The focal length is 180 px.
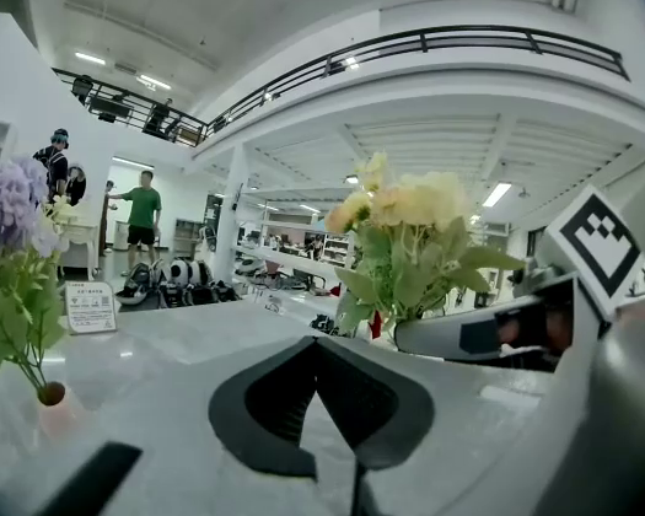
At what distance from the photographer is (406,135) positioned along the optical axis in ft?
6.973

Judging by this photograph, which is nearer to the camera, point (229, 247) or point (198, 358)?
point (198, 358)

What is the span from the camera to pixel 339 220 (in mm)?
193

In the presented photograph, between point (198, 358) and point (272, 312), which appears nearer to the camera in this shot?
point (198, 358)

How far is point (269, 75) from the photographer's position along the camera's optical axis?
3245 millimetres

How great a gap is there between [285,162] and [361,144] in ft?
6.116

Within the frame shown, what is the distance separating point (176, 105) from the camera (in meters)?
4.646

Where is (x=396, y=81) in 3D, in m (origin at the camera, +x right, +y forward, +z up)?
(0.700, 1.226, 1.604)

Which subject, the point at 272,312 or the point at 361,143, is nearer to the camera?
the point at 272,312

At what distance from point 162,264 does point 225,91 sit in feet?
16.721

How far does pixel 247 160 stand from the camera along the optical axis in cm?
264.7

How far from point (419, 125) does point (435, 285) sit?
2.625 meters

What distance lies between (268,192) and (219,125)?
126.76 inches

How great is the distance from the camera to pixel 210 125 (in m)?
3.749

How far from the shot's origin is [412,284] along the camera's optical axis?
153 mm

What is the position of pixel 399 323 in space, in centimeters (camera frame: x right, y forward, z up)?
(6.6, 14.8, -5.6)

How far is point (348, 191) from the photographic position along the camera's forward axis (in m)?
1.753

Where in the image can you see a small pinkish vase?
(50, 397)
